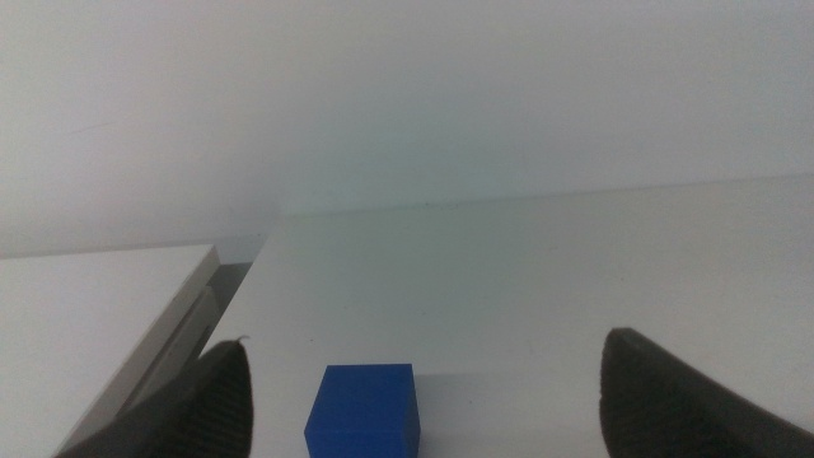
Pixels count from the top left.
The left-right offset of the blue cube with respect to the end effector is 2.6 centimeters to the left.
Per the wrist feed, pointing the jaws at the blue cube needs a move down.
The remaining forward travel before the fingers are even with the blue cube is 13.7 centimeters.
